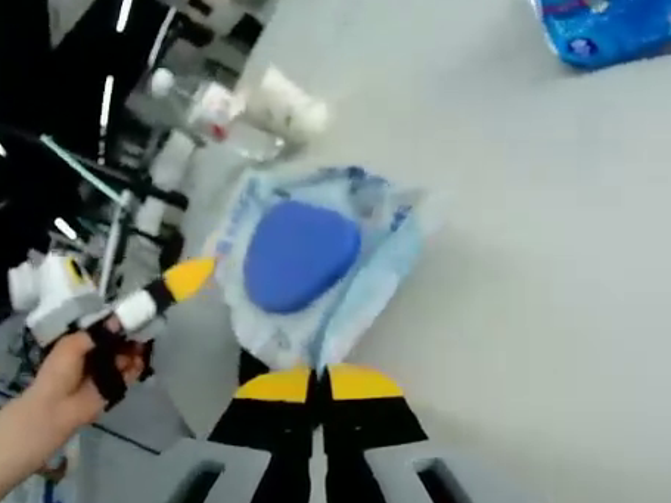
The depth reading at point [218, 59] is three thousand four hundred fifty-three millimetres.
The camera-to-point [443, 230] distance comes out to one hundred sixty-nine millimetres.
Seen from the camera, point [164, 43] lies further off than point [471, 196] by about two thousand nine hundred twenty-nine millimetres.
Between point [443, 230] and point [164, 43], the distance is four thousand six hundred ninety-four millimetres.
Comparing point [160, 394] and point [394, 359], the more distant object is point [160, 394].
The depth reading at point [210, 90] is two hundred ninety-one millimetres.
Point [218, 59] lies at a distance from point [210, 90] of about four thousand two hundred thirty millimetres.
